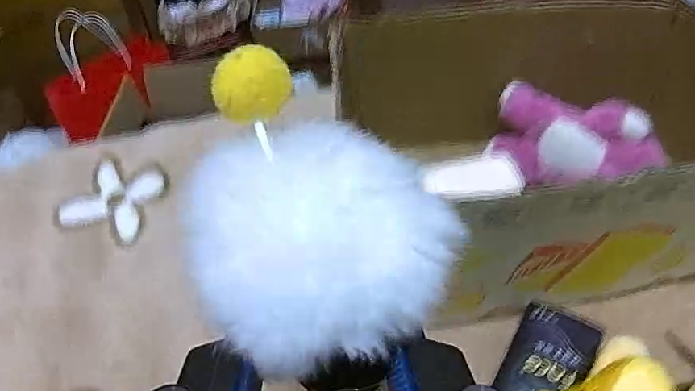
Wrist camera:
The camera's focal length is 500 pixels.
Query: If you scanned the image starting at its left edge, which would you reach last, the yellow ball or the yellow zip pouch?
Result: The yellow zip pouch
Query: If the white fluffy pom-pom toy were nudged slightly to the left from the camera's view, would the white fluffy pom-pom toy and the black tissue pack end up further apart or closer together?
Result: Further apart
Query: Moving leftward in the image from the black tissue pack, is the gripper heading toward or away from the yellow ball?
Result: Toward
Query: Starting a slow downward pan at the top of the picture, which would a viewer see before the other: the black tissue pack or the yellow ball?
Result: The yellow ball
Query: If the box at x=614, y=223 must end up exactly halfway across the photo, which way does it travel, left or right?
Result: Left
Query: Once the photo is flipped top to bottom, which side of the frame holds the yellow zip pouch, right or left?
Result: Right
